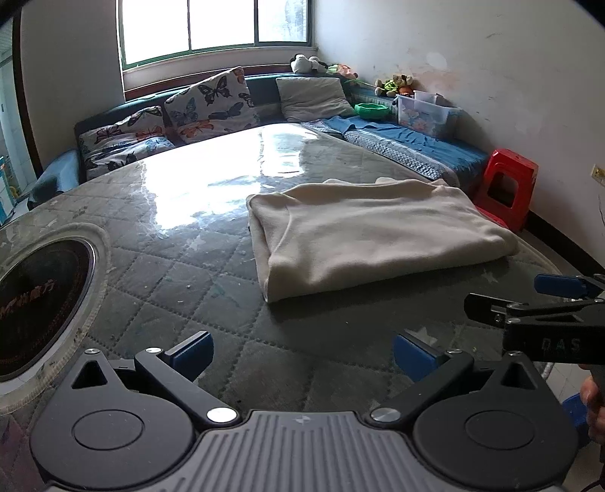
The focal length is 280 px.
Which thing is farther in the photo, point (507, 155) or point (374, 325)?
point (507, 155)

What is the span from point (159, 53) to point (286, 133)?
2.52 meters

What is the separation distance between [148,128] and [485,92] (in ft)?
7.54

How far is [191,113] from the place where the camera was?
5.333 ft

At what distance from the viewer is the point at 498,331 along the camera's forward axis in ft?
0.65

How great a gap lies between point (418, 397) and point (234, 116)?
2.09 metres

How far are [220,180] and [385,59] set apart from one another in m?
2.40

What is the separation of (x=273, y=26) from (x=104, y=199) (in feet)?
10.05

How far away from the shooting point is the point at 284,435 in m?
0.06

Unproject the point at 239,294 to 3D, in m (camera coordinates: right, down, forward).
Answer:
(-0.056, 0.024, 0.235)

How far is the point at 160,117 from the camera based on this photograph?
5.072 feet

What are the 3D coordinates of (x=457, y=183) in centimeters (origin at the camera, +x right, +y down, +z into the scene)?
(83.2, -44.8, 132.3)

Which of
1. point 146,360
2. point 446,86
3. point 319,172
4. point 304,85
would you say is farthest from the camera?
point 304,85

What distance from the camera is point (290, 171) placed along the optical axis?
42.5 centimetres

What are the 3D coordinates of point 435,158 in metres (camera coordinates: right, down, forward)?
(0.732, -0.601, 1.374)

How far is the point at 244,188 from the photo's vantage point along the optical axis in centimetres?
38.0

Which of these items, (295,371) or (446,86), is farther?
(446,86)

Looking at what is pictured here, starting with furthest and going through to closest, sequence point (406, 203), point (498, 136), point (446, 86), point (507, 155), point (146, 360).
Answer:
1. point (446, 86)
2. point (498, 136)
3. point (507, 155)
4. point (406, 203)
5. point (146, 360)

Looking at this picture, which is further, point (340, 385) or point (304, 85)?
point (304, 85)

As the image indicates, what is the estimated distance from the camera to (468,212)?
304 millimetres

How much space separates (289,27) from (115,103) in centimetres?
207.4

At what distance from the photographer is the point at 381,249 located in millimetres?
250

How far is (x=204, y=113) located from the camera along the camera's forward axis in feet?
5.45
